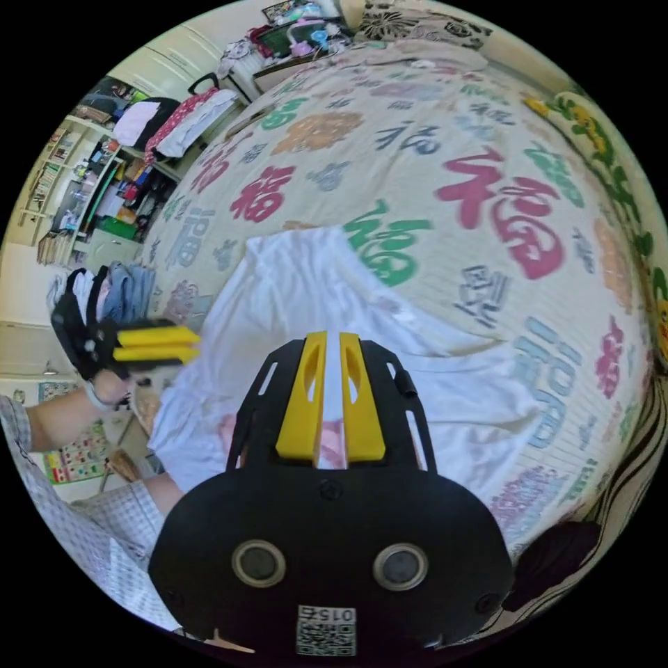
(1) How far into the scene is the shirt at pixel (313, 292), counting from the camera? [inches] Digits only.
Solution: 8.4
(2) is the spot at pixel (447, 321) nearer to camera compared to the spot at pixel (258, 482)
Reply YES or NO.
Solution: NO.
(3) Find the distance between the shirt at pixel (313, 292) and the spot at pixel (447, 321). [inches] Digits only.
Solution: 5.7
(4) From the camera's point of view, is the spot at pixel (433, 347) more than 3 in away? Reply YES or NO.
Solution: YES.
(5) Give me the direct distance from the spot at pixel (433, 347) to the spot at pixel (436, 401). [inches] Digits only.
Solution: 2.1
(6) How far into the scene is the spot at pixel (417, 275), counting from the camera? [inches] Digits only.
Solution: 7.1
